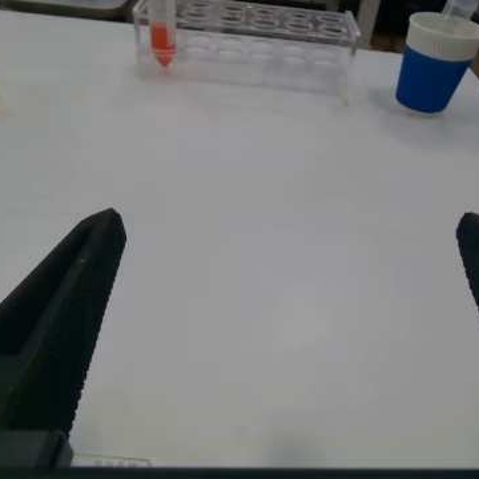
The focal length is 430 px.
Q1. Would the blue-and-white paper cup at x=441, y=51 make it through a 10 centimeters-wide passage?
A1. yes

